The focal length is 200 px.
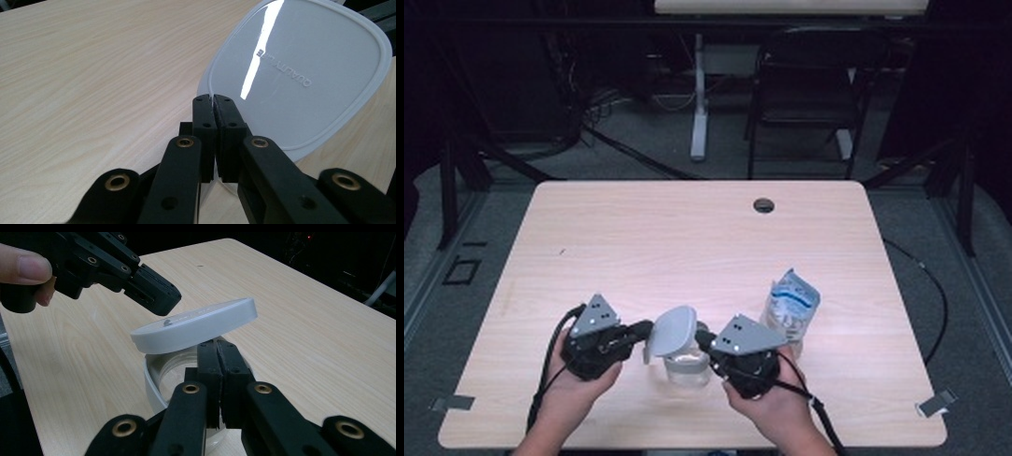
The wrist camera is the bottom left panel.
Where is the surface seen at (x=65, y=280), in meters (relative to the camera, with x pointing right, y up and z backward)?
(-0.084, 0.041, -0.128)

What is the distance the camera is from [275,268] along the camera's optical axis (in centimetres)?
50.8

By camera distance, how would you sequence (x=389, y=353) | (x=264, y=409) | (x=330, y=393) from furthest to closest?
(x=389, y=353)
(x=330, y=393)
(x=264, y=409)

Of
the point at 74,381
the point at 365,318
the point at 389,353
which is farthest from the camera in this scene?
the point at 365,318

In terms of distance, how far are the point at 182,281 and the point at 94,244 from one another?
0.277m

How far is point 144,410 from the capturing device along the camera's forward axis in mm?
226

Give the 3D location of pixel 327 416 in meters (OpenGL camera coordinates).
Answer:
(0.159, -0.088, -0.246)

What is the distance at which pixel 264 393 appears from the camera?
6.8 centimetres

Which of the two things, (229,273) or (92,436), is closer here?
(92,436)

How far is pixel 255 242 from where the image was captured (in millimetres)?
1449

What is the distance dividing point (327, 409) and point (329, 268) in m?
1.662

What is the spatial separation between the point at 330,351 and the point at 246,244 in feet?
4.518

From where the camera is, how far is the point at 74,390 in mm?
234

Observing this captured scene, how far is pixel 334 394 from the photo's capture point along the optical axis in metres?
0.269

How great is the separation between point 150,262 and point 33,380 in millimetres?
330

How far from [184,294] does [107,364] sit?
0.197 metres

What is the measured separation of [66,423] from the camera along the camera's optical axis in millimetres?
208

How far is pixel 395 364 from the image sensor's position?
0.322m

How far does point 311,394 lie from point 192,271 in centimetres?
33.8

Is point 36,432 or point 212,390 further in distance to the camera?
point 36,432

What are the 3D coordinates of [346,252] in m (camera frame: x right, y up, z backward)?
(1.032, 0.638, -1.387)

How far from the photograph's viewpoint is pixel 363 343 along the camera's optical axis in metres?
0.348

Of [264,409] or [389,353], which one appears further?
[389,353]
